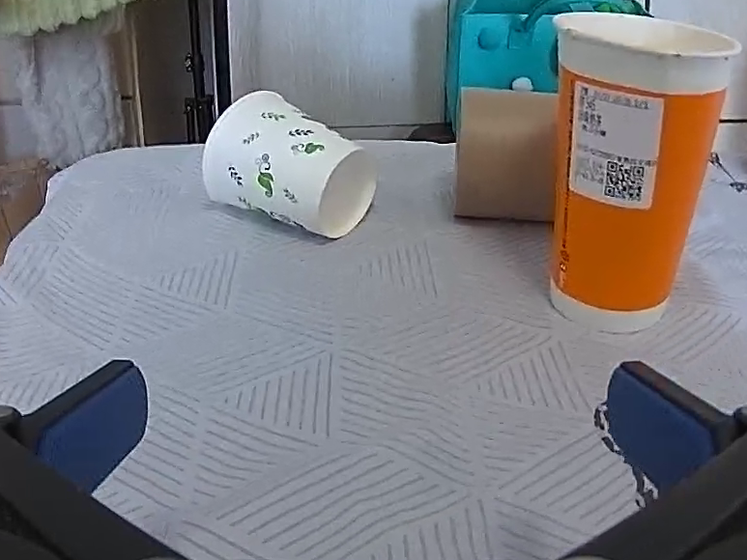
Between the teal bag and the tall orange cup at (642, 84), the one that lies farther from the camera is the teal bag.
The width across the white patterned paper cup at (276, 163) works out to 6.0 cm.
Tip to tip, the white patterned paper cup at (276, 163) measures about 9.9 cm.
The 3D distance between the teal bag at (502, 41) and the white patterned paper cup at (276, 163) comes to 62.8 cm.
